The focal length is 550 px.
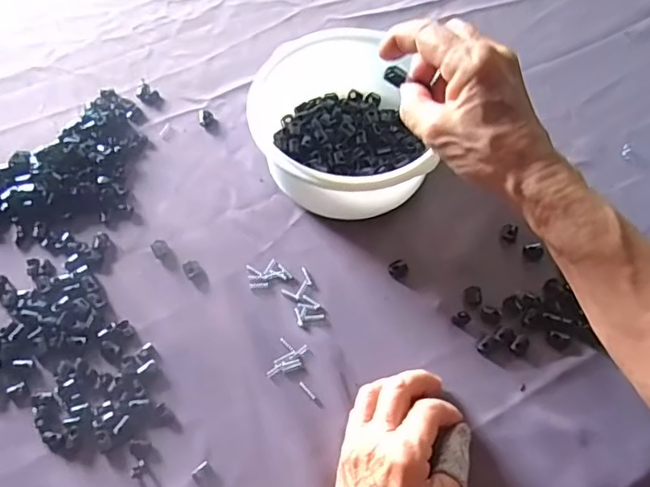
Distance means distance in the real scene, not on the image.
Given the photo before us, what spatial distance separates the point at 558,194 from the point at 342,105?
0.270 meters

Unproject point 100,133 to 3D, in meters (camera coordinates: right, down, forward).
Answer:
(-0.204, -0.100, 0.498)

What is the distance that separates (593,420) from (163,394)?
314 millimetres

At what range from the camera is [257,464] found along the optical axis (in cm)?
38.1

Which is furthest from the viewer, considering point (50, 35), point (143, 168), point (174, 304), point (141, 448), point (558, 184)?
point (50, 35)

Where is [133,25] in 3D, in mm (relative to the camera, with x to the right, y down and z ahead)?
(-201, -230, 577)

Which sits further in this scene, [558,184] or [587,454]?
[587,454]

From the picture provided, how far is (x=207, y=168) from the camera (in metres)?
0.496

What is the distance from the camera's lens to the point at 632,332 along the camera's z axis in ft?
0.956

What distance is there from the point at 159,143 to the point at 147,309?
164 mm

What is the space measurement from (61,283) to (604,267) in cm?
38.8

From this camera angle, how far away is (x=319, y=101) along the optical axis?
1.686ft

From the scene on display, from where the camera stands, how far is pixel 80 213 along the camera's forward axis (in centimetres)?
46.6

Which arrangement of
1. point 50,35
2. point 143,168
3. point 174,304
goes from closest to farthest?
point 174,304, point 143,168, point 50,35

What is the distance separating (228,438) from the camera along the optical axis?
0.389 m

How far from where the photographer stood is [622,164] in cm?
50.4

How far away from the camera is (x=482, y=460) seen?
376 millimetres

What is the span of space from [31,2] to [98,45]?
99mm

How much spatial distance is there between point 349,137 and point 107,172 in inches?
8.55

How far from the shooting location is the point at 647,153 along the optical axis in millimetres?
498

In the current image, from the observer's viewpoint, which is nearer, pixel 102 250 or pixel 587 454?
pixel 587 454

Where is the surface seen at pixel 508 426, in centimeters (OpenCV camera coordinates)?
(13.3, 13.3, 39.9)
